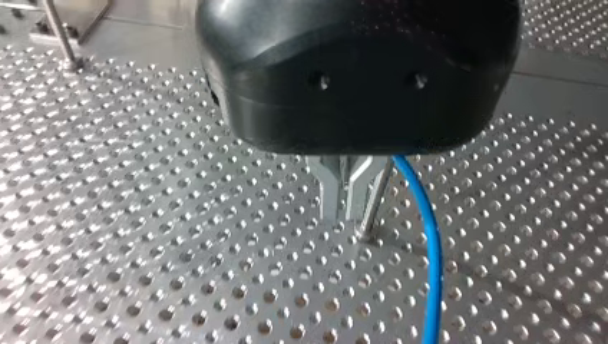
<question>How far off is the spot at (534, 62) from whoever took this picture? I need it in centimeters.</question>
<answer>Maybe 47.2 centimeters.</answer>
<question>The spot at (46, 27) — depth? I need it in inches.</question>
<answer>The camera is 17.1 inches from the spot at (46, 27).</answer>
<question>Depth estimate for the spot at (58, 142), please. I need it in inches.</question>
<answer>I'd estimate 13.7 inches.</answer>
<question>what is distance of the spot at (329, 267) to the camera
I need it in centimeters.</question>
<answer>29.5 centimeters, roughly.</answer>
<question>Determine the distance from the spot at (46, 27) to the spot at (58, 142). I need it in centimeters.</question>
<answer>16.0 centimeters</answer>
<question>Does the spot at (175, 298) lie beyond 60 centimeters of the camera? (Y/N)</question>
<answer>N</answer>
